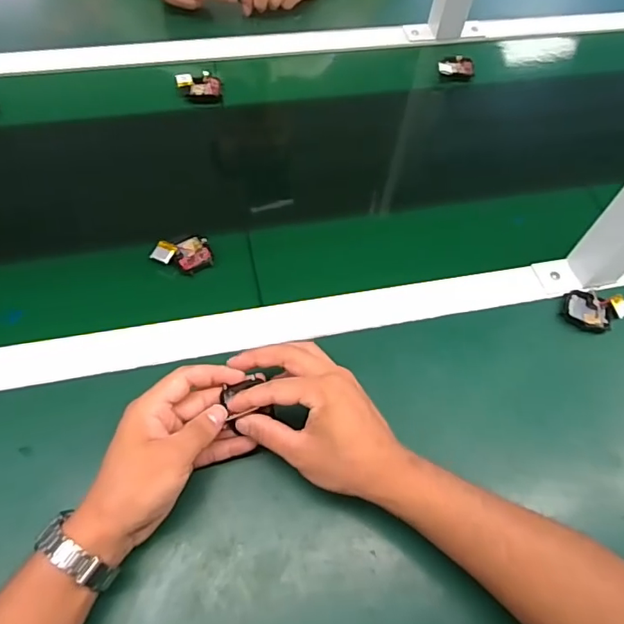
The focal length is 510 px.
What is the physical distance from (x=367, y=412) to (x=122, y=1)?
2.347 ft

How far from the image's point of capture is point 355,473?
344 millimetres

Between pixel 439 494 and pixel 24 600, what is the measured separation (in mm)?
261

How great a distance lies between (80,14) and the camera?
2.376ft

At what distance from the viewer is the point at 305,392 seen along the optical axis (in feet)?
1.169

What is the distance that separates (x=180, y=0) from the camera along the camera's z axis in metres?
0.690

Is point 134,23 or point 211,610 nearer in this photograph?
point 211,610

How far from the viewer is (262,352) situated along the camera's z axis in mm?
392

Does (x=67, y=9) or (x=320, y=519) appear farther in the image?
(x=67, y=9)

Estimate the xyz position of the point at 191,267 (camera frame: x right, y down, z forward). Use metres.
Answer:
(-0.117, -0.043, 0.495)

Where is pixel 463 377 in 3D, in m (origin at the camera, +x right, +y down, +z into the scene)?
(0.138, 0.059, 0.465)

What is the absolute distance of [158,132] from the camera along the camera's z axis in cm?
103.0

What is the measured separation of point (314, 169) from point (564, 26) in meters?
0.532

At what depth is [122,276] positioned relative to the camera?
0.501 m

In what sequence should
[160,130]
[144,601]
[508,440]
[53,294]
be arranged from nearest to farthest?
[144,601]
[508,440]
[53,294]
[160,130]

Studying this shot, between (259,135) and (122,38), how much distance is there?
36.8 centimetres

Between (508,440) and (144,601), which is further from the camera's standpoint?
(508,440)

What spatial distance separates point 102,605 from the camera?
349 millimetres

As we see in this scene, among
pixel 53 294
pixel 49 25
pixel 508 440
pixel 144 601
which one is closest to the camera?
pixel 144 601

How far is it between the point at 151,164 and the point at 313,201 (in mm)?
347

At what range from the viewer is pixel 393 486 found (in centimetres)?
34.2

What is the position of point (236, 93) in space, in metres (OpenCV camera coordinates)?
(-0.159, -0.461, 1.075)

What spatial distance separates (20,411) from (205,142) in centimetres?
77.7
